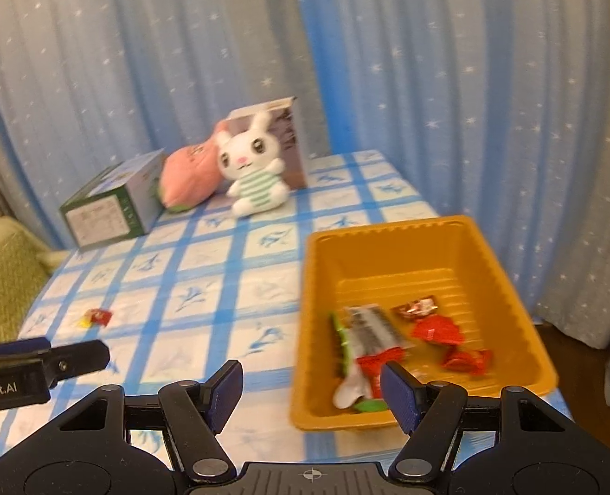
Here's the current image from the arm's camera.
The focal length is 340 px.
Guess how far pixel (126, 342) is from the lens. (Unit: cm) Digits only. 43.8
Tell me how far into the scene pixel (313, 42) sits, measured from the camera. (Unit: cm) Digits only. 76.5
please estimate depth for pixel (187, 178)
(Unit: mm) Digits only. 706
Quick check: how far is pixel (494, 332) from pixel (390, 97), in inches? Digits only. 26.3
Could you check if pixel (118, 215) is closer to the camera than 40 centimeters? no
